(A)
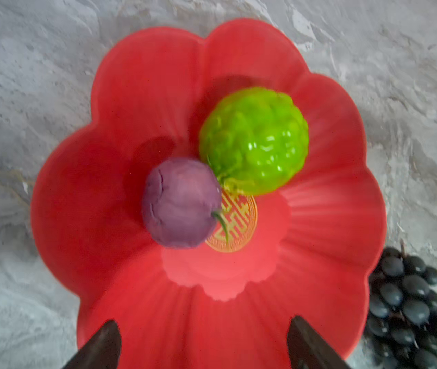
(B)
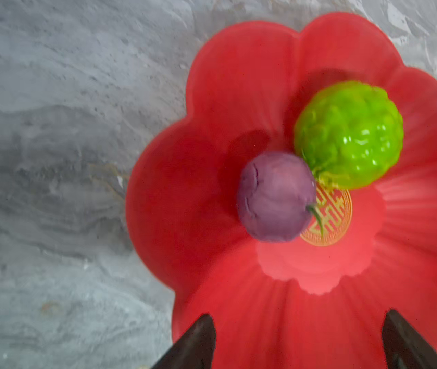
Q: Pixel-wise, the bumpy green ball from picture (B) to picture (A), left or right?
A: Left
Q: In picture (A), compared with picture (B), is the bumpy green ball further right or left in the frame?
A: Left
